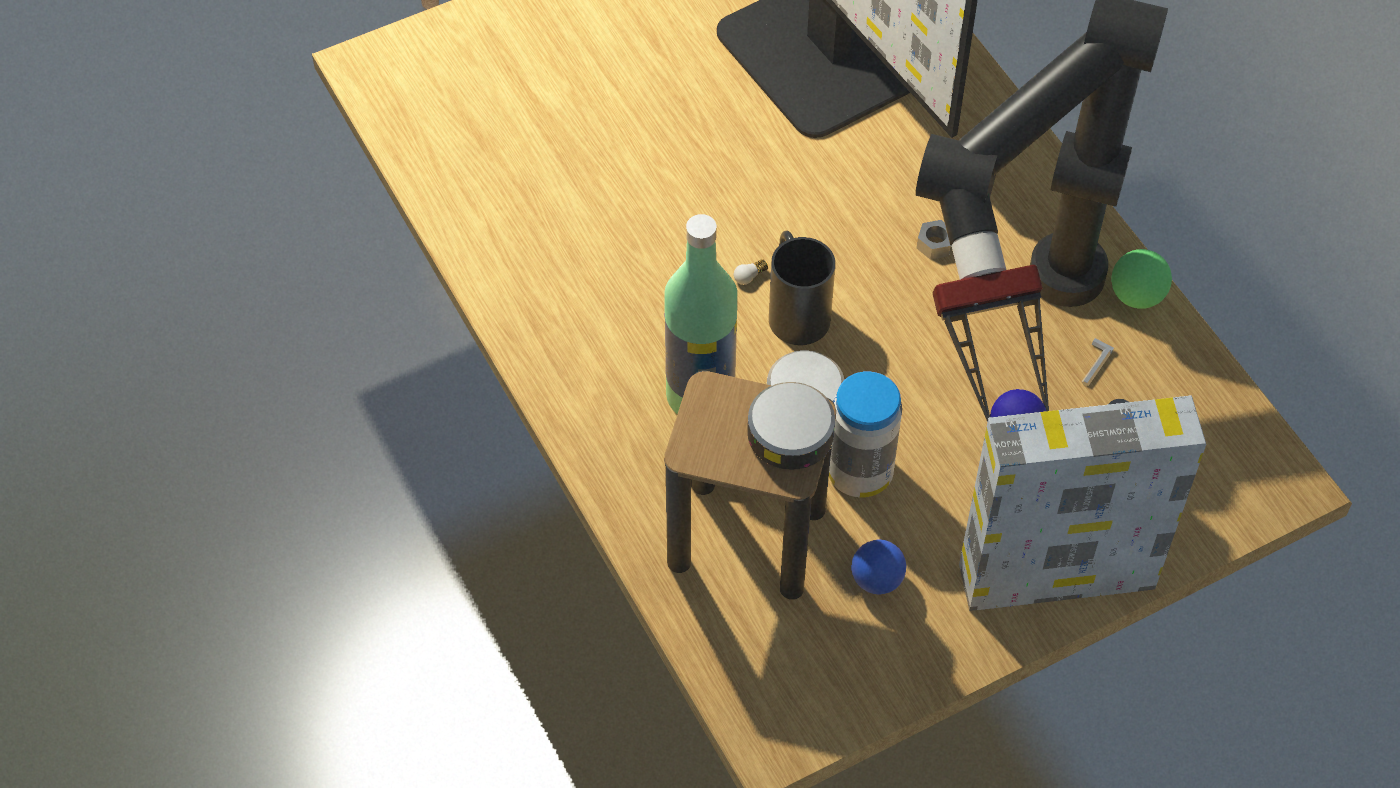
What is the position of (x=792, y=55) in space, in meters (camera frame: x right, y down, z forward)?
(0.113, -0.412, 2.777)

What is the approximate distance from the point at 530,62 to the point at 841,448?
0.709m

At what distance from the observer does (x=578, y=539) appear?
314.6 centimetres

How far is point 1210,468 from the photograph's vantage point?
2.467 metres

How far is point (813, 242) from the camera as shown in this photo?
98.51 inches

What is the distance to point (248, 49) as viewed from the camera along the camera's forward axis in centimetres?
363.7

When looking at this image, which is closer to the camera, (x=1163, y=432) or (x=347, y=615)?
(x=1163, y=432)

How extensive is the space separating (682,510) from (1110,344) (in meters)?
0.574

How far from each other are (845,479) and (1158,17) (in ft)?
1.882

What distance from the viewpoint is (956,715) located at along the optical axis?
300.2 cm

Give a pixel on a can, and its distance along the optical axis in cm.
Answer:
(791,425), 221.4 cm

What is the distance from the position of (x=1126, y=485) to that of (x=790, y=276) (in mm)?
525

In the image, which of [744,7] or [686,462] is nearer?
[686,462]

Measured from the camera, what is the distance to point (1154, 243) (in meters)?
3.429

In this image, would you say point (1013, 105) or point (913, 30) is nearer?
point (1013, 105)

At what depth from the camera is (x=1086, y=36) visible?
7.537 feet

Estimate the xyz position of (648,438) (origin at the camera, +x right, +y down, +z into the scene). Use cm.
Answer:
(-5.6, 4.8, 248.6)

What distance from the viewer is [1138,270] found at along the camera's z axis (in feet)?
8.312

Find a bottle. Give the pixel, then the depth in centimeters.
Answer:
(699, 313), 233.6 centimeters
